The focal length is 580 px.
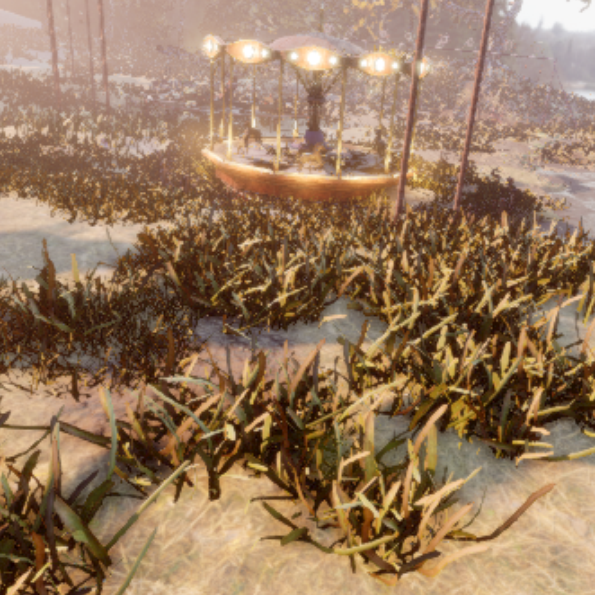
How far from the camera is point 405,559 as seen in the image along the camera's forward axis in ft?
15.7

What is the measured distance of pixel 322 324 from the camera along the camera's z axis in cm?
889

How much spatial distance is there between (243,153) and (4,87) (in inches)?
920

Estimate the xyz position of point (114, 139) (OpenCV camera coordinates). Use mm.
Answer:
(-8294, -7352, 27442)

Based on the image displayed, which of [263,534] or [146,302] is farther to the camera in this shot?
[146,302]

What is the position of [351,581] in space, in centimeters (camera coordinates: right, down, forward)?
(46, 230, 470)

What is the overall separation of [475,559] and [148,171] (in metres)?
21.1

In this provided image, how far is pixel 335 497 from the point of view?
492cm

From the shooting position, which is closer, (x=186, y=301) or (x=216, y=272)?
(x=186, y=301)

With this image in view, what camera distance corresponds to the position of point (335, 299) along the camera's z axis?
30.1 ft

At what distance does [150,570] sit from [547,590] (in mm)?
3241

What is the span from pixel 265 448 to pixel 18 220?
30.7 feet

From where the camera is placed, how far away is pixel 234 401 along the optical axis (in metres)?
5.62

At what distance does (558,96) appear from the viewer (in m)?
60.2

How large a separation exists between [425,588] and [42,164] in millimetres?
18882

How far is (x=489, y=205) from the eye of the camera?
19606 millimetres

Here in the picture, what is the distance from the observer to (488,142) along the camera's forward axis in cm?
3803

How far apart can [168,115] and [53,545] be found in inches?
1398

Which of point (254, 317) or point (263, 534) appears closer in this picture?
point (263, 534)

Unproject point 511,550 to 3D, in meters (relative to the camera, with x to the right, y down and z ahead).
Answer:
(1.92, 2.25, 4.99)

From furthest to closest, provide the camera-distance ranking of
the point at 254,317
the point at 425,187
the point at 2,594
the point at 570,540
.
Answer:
the point at 425,187 → the point at 254,317 → the point at 570,540 → the point at 2,594

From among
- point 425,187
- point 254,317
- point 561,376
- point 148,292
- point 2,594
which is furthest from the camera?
point 425,187

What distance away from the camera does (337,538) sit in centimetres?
510
